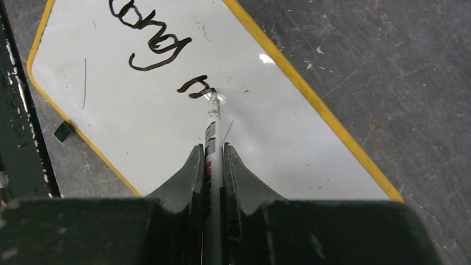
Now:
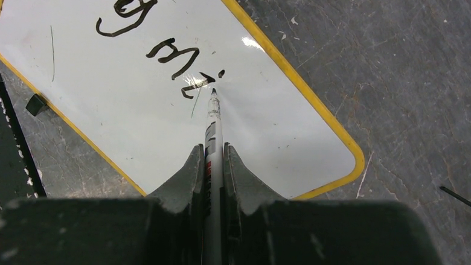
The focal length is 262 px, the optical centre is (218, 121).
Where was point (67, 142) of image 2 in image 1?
[91, 168]
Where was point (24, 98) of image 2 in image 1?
[53, 124]
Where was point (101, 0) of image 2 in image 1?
[136, 36]
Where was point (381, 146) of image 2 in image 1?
[411, 180]
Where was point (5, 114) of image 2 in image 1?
[34, 139]
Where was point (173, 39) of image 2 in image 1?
[205, 76]
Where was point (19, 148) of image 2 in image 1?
[45, 173]
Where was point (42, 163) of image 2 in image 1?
[66, 189]
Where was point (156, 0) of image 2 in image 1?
[190, 39]
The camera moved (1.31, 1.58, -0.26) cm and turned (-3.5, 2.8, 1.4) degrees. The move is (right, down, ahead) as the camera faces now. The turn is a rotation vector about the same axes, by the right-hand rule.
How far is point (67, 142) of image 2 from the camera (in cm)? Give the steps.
Same point in image 1: (91, 168)
Lens distortion: small
With the camera's turn undone = (91, 168) rotated by (3.5, -2.8, -1.4) degrees = (77, 156)
Parallax in y = 156 - 142 = 14 px
Pixels from centre = 156 - 121 = 35 px
Depth = (focal length * move down - pixels from centre * move ahead) / parallax = (262 * 1.58 - 35 * (-0.26)) / 14 = (413.96 - (-9.1)) / 14 = 423.06 / 14 = 30.2 cm
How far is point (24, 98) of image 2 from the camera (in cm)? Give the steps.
Same point in image 1: (53, 124)
Lens distortion: small
With the camera's turn undone = (53, 124) rotated by (3.5, -2.8, -1.4) degrees = (34, 112)
Parallax in y = 112 - 98 = 14 px
Pixels from centre = 112 - 121 = -9 px
Depth = (focal length * move down - pixels from centre * move ahead) / parallax = (262 * 1.58 - (-9) * (-0.26)) / 14 = (413.96 - 2.34) / 14 = 411.62 / 14 = 29.4 cm
